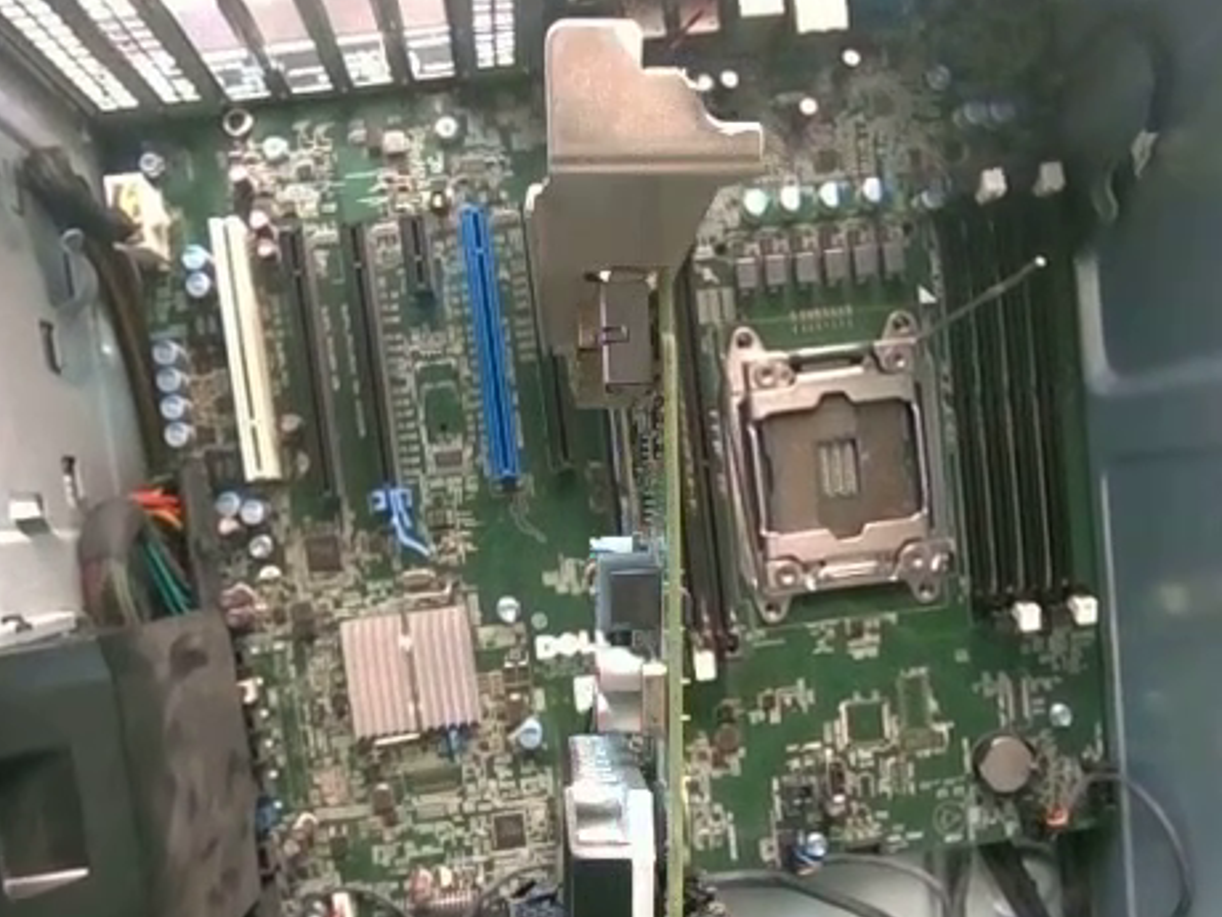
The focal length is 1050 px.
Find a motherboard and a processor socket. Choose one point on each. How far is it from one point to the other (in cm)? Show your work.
Motherboard: pixel (405, 495), depth ≈ 35.7 cm
Processor socket: pixel (830, 447), depth ≈ 36.6 cm
Difference across the image ≈ 14.8 cm
Depth difference = 36.6 - 35.7 = 0.9 cm
Total distance = √(difference across the image² + depth difference²) = √(14.8² + 0.9²) = 14.8 cm
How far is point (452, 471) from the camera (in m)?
0.36
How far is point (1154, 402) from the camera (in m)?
0.33
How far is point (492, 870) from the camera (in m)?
0.38
